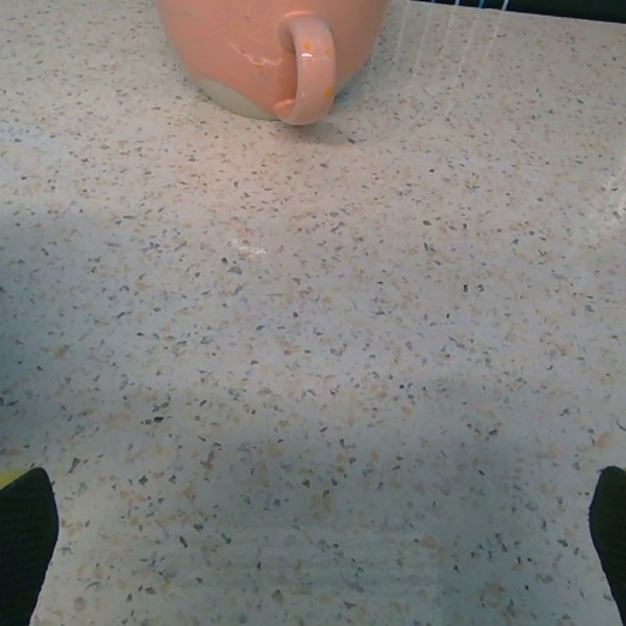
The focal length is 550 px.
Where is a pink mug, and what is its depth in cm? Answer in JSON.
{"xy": [274, 27], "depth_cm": 22.6}
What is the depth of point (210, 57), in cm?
24.7
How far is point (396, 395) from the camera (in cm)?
19.3
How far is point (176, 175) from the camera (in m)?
0.256
